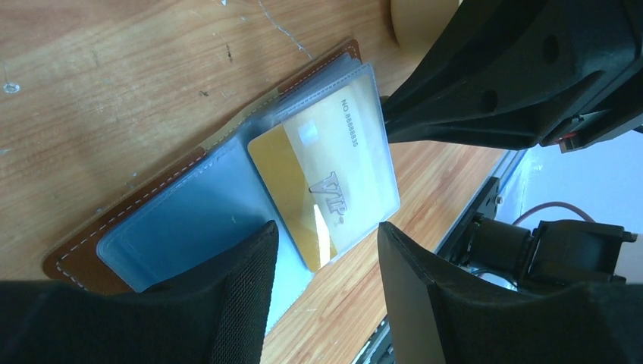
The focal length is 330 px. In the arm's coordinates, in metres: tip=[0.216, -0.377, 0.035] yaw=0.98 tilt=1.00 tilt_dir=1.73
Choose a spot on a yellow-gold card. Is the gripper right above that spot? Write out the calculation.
Yellow-gold card: pixel (320, 155)
Spot straight below the gripper: (306, 218)
Gap right in the image ≈ 0.006 m
Gap up in the image ≈ 0.031 m
Image right, in the arm's axes = (cos(yaw), sin(yaw)) = (cos(0.98), sin(0.98)) = (0.557, 0.830)
Image up, in the arm's axes = (-sin(yaw), cos(yaw)) = (-0.830, 0.557)
Move = gap right × image right + gap up × image up = 0.006 × (0.557, 0.830) + 0.031 × (-0.830, 0.557) = (-0.022, 0.022) m
Goal = tip + move = (0.216, -0.377) + (-0.022, 0.022) = (0.194, -0.355) m
Distance to move = √((-0.022)² + 0.022²) = 0.031 m
Lined up (within 0.02 m)? 0.031 ≥ 0.02, so no
